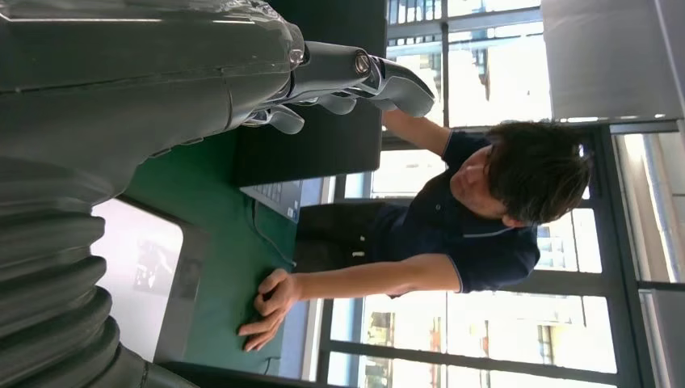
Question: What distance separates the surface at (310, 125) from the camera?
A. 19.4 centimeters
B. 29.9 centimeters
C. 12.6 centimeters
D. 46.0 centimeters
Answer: D

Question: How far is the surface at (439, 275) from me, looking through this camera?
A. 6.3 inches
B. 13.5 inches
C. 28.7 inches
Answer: C

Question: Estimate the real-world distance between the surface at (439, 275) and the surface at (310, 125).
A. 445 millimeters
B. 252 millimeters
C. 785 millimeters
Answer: A

